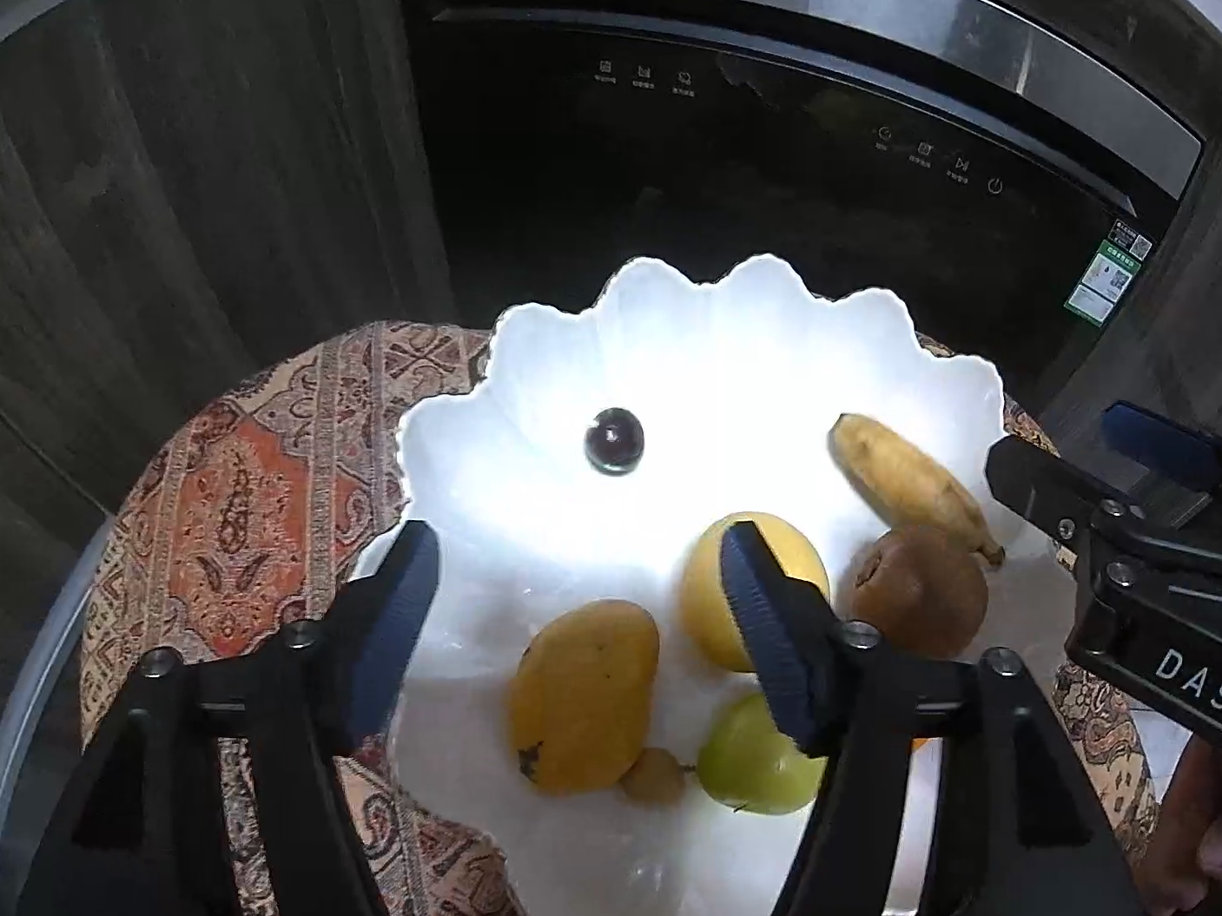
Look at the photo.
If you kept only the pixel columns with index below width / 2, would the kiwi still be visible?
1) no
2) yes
1)
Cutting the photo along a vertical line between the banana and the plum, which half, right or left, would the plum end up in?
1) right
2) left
2)
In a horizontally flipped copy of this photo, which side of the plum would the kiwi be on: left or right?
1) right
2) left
2)
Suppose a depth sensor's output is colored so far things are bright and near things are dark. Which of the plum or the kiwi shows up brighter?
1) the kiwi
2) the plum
2)
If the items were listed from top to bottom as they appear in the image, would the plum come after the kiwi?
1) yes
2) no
2)
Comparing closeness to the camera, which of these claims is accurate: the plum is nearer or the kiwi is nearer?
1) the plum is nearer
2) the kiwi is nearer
2)
